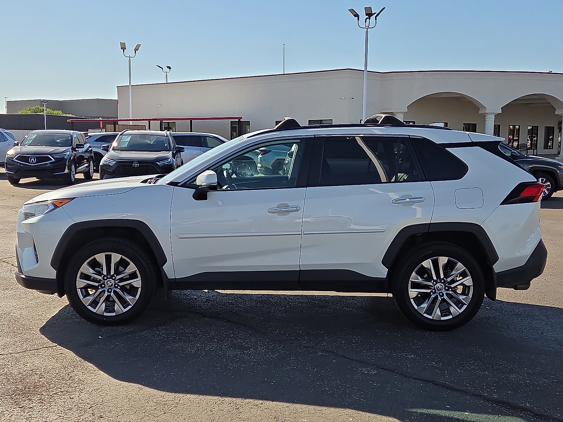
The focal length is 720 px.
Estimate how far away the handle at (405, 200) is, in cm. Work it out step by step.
Opposite edges: (391, 201), (424, 199)
Physical size: about 26.4 cm
Apparent size = sqrt((424 - 391)^2 + (201 - 199)^2) = 33 px
Distance = focal length * physical size / apparent size = 720 * 26.4 / 33 = 576.0 cm
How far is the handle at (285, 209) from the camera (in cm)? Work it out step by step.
Opposite edges: (267, 209), (300, 207)
Physical size: about 26.1 cm
Apparent size = sqrt((300 - 267)^2 + (209 - 207)^2) = 33 px
Distance = focal length * physical size / apparent size = 720 * 26.1 / 33 = 569.5 cm
